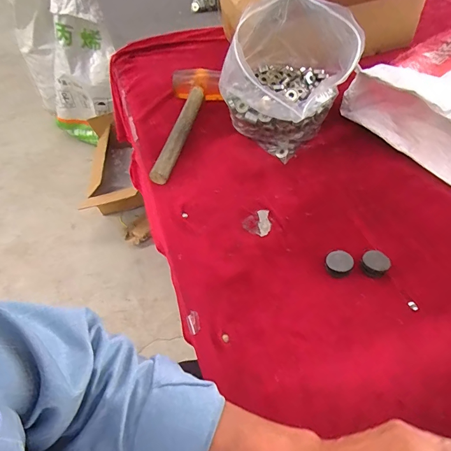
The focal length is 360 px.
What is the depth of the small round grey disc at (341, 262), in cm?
45.1
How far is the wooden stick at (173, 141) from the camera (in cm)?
61.2
